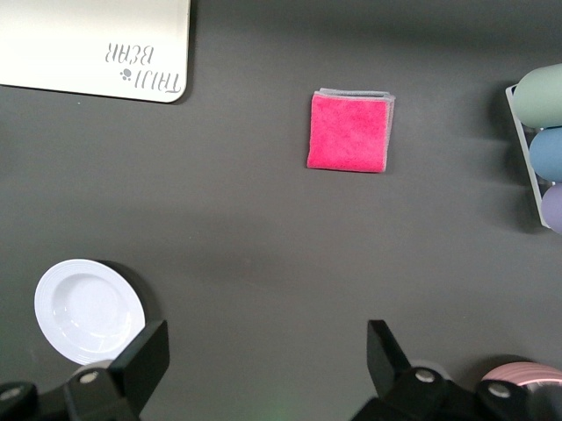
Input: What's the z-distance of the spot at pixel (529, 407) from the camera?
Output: About 0.090 m
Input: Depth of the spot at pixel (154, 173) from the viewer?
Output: About 0.591 m
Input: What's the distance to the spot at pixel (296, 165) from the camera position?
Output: About 0.556 m
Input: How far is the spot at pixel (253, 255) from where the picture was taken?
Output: About 0.599 m
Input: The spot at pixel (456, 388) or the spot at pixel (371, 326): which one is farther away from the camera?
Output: The spot at pixel (371, 326)
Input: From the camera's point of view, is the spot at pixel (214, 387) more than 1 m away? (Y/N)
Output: N
